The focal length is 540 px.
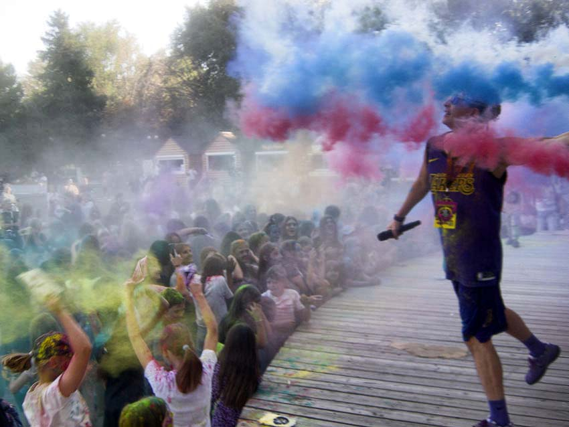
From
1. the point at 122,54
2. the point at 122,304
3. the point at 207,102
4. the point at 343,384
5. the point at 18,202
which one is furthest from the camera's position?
the point at 122,54

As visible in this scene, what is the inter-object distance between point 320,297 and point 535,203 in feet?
22.7

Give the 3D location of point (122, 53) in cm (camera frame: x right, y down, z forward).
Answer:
(-703, -695, 2336)

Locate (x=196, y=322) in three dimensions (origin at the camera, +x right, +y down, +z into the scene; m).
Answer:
(-0.75, 0.94, 4.62)

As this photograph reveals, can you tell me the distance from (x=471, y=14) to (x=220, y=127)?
16.9 m

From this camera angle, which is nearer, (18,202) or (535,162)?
(535,162)

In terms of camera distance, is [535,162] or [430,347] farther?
[430,347]

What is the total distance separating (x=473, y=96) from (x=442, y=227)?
84cm

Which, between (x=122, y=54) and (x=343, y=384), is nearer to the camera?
(x=343, y=384)

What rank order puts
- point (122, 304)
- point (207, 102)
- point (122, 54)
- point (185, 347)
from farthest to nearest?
1. point (122, 54)
2. point (207, 102)
3. point (122, 304)
4. point (185, 347)

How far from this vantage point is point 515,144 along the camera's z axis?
3.17 metres

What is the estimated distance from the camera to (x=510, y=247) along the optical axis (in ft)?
34.8

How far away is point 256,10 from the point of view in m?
4.49

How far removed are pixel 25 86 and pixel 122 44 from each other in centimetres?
911

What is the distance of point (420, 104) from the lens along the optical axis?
3895 mm

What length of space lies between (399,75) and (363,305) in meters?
3.59

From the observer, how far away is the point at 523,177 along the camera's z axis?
461 cm

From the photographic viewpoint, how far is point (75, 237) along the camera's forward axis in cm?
784

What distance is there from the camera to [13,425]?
2742 millimetres

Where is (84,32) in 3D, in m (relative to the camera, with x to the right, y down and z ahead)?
(-7.04, -6.38, 18.98)

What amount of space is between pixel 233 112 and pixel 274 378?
2307 mm

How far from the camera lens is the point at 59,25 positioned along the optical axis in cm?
1741

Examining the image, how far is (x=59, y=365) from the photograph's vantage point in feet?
9.32
